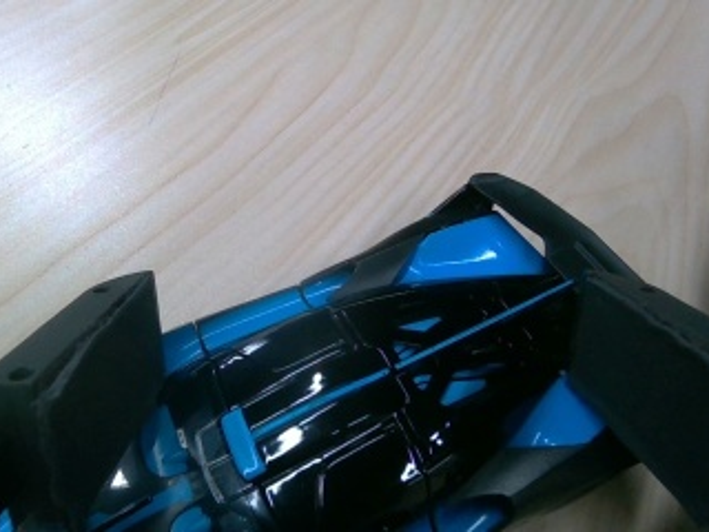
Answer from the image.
Tell me the distance from the viewpoint to the spot at column 306, row 142.
A: 169 mm
B: 95 mm
Answer:
A
How far from the camera would you say the spot at column 479, row 435 is?
A: 167 mm
B: 89 mm
Answer:
B
Depth check: which is nearer the camera, the spot at column 406, row 369 or the spot at column 368, row 41?
A: the spot at column 406, row 369
B: the spot at column 368, row 41
Answer:
A
For this photo, is the spot at column 391, row 129 or the spot at column 251, row 318 closer to the camera?
A: the spot at column 391, row 129
B: the spot at column 251, row 318
Answer:
B
How far is the spot at column 479, row 435 away from the spot at column 406, row 369?
Answer:
18 mm
Camera distance of the spot at column 136, row 269?
A: 134 mm
B: 92 mm
Answer:
A
